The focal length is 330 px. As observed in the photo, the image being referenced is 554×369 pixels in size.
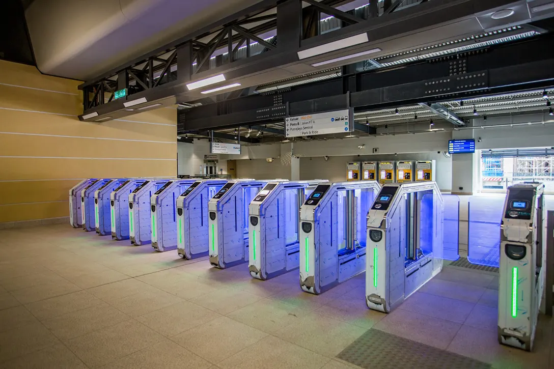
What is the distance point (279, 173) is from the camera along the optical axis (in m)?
21.0

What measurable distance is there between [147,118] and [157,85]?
15.8 ft

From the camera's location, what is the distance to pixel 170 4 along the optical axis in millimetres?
4730

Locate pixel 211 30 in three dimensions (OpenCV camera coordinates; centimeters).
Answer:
(-101, -238, 510)

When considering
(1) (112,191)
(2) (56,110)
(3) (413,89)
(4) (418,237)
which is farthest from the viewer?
(2) (56,110)

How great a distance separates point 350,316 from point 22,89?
382 inches

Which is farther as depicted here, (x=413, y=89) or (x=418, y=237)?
(x=413, y=89)

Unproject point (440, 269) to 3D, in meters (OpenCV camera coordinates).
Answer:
(2.44, 1.27, 4.93)

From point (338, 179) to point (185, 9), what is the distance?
51.8 ft

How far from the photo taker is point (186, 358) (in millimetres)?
2598

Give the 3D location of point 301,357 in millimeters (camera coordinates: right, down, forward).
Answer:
(191, 1364, 2605)

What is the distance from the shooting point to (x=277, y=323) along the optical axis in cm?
320

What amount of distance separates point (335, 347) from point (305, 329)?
1.30ft

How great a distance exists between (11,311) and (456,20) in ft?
17.5

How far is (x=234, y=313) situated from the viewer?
3.44m

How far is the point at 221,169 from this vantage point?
895 inches

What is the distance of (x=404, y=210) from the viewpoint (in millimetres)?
3844

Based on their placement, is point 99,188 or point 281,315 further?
point 99,188

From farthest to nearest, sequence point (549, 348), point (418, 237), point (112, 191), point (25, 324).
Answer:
1. point (112, 191)
2. point (418, 237)
3. point (25, 324)
4. point (549, 348)

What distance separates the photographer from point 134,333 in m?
3.02

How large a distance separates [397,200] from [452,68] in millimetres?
3154

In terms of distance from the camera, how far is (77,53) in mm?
6855

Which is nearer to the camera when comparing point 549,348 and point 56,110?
point 549,348
